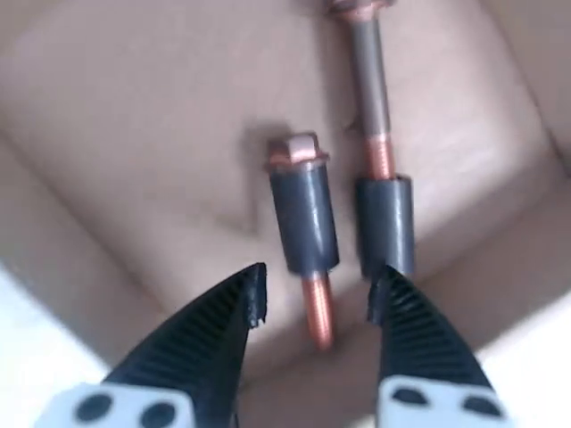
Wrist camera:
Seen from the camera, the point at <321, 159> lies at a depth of 13 centimetres.
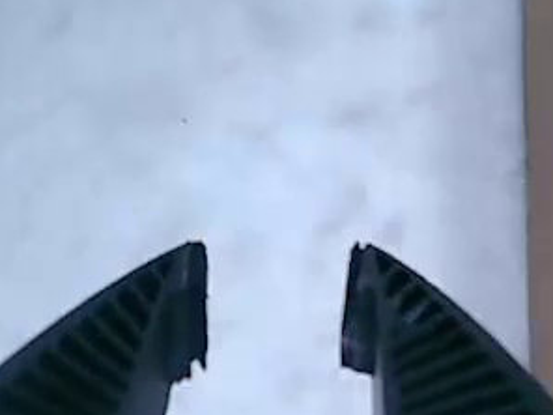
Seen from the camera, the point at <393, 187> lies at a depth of 22 centimetres.
